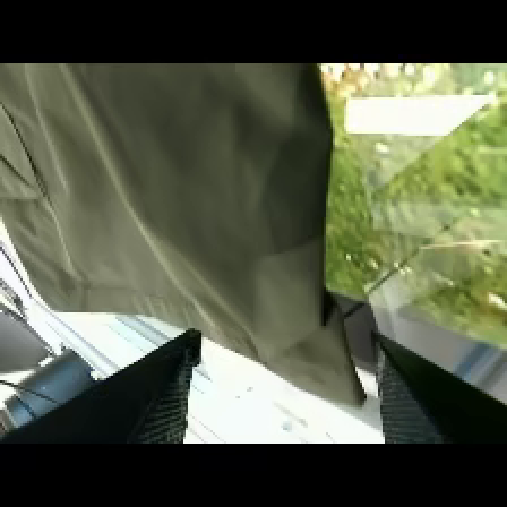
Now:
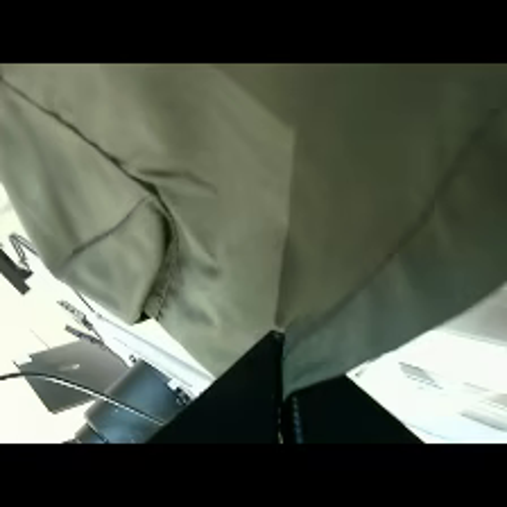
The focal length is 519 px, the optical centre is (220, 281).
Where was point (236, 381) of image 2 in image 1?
on the gripper
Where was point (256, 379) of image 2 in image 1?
on the gripper
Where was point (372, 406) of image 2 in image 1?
on the gripper
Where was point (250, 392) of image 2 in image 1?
on the gripper
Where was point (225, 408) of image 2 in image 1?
on the gripper
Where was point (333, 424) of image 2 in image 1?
on the gripper
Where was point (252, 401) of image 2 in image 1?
on the gripper
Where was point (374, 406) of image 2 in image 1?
on the gripper
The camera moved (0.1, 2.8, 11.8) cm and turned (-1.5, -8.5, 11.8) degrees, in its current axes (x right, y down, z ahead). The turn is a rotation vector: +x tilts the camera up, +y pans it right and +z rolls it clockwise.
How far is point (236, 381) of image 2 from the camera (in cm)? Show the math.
Match in image 1: it moves with the camera, so can't triangulate
Depth ≈ 12.5 cm
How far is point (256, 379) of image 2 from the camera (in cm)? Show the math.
Match in image 1: it moves with the camera, so can't triangulate
Depth ≈ 12.7 cm
